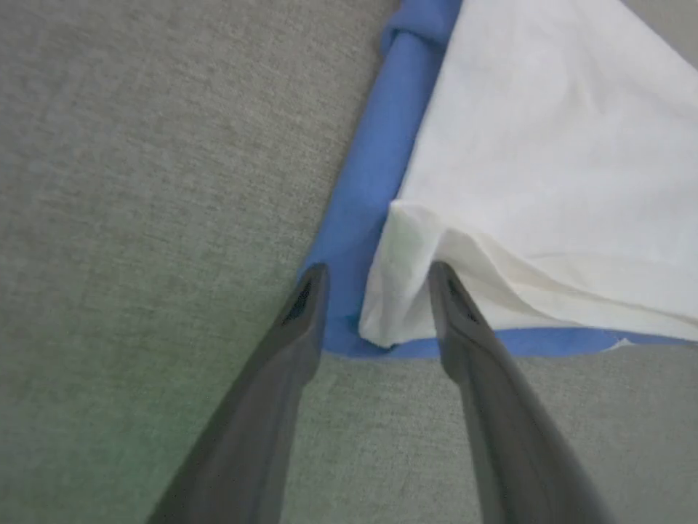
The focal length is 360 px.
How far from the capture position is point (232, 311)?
10.2 cm

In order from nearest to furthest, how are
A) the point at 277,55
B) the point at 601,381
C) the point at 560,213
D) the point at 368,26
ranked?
the point at 277,55
the point at 368,26
the point at 560,213
the point at 601,381

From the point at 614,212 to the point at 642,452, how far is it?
13.6cm

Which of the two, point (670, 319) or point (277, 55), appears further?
point (670, 319)

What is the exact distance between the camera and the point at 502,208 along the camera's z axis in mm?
150

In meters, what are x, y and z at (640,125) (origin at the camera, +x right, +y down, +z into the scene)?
(0.157, -0.074, 0.180)

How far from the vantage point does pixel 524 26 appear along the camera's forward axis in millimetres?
153

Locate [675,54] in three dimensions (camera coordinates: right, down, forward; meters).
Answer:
(0.199, -0.126, 0.197)

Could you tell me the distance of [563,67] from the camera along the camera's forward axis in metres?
0.16

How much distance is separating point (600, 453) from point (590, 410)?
0.074 feet

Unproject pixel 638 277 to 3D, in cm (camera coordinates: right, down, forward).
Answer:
(15.5, 0.9, 18.3)

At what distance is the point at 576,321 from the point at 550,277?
2.9cm

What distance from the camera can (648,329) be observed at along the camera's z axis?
0.19m

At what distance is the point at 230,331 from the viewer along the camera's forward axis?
10.0 cm

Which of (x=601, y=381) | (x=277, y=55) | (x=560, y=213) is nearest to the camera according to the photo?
(x=277, y=55)

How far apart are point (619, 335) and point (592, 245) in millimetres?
56

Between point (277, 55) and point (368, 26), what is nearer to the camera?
point (277, 55)

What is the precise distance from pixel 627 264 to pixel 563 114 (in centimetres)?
8.7

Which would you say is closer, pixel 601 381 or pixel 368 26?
pixel 368 26

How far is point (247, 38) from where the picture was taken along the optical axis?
0.12 m

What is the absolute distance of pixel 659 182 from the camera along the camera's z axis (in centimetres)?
18.7

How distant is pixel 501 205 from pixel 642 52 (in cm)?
14.5

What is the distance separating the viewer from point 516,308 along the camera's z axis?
0.16 metres
